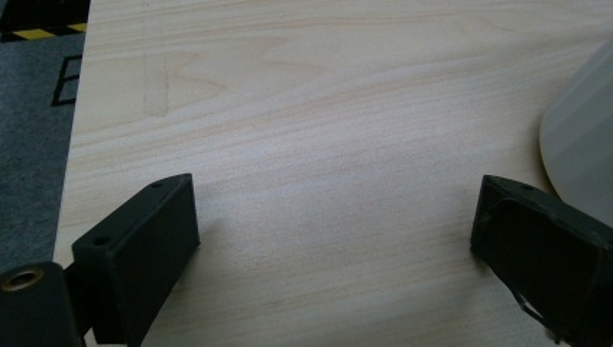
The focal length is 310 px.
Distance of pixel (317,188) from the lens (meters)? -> 0.109m
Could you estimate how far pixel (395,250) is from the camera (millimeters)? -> 99mm
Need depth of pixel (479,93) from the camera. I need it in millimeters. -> 127mm
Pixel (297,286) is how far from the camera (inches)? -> 3.7in
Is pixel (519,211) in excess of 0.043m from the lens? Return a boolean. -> True
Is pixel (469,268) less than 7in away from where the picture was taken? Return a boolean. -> True
